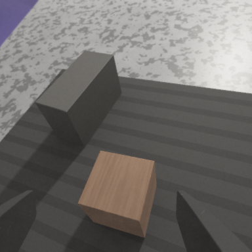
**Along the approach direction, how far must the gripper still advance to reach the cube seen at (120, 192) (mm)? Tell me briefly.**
18 mm.

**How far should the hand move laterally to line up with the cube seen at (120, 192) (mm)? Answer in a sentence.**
My estimate is 8 mm right.

